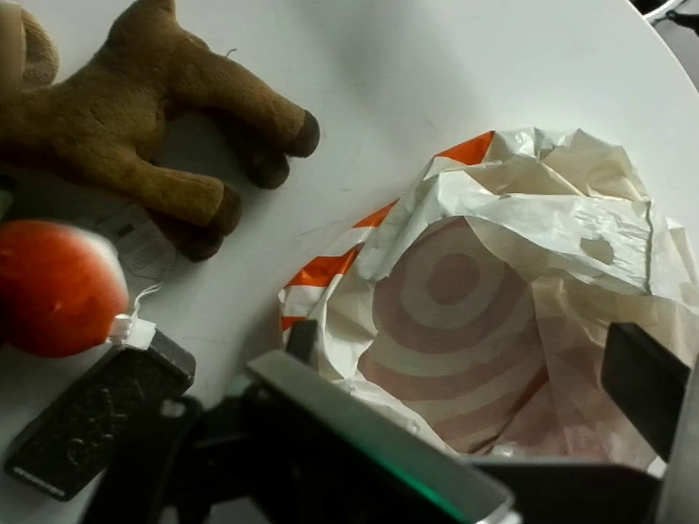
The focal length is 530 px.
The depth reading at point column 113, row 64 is 0.274 meters.
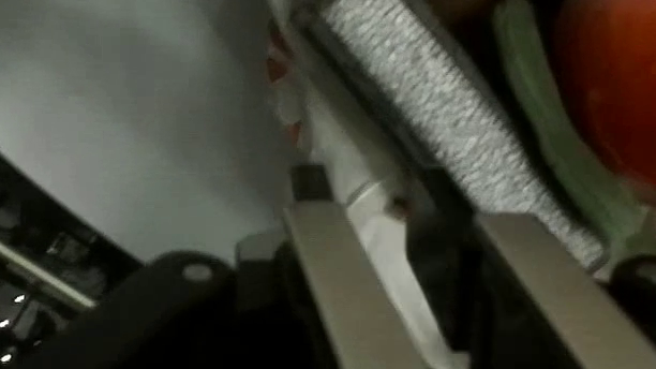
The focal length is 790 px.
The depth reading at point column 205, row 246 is 0.751 meters.
